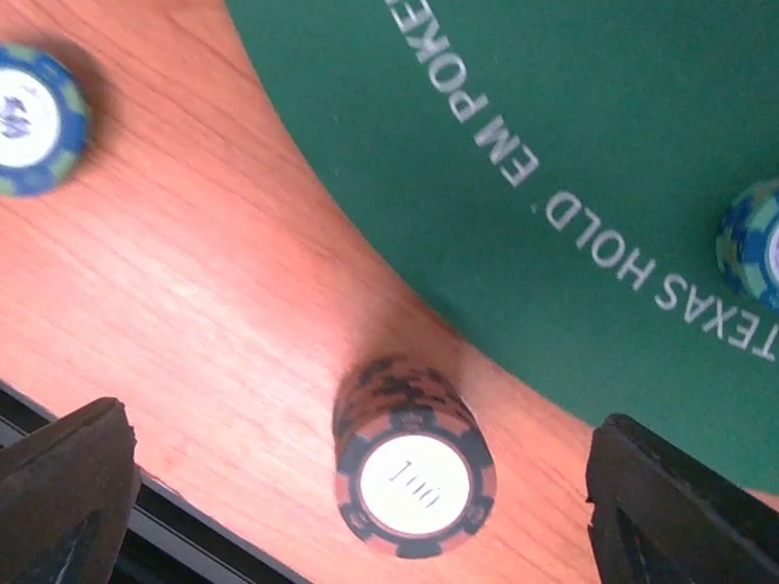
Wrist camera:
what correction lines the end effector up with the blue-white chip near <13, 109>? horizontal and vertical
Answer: left 3.8 inches and up 1.6 inches
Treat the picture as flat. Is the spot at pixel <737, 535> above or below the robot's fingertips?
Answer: below
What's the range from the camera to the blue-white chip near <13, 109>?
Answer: 5.9 inches
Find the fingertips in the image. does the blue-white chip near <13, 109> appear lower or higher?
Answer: higher
